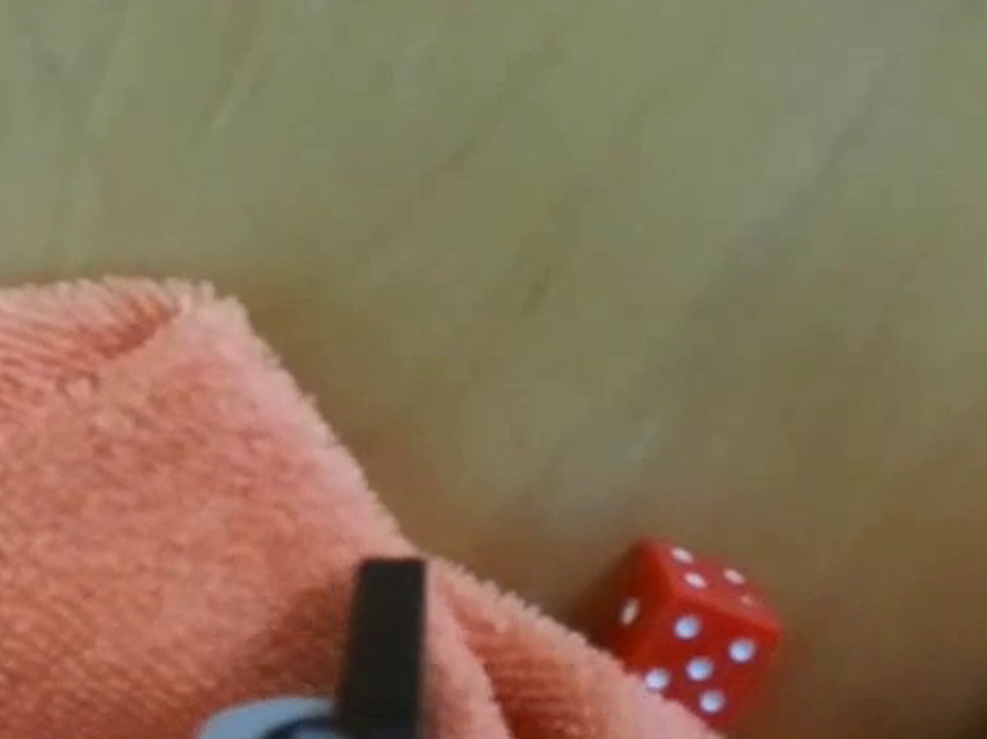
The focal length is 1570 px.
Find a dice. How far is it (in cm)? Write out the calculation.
Pixel: (696, 635)
Endpoints: (611, 581), (765, 670)
Size in the image = √((765 − 611)² + (670 − 581)²) = 178 px
Actual size ≈ 2.1 cm
Distance from the camera = focal length × actual size / size in the image = 1570 × 2.1 / 178 = 18.5 cm
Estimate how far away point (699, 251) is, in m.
0.180
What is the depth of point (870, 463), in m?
0.192
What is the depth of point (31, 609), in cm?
16.3
